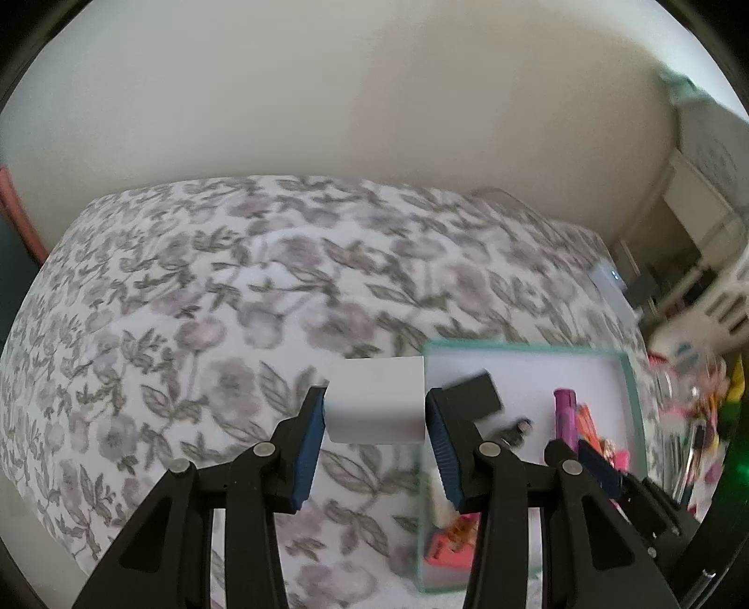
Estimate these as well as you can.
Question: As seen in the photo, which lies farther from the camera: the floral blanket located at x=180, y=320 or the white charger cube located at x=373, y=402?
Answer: the floral blanket

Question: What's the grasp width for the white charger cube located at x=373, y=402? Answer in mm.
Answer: ~38 millimetres

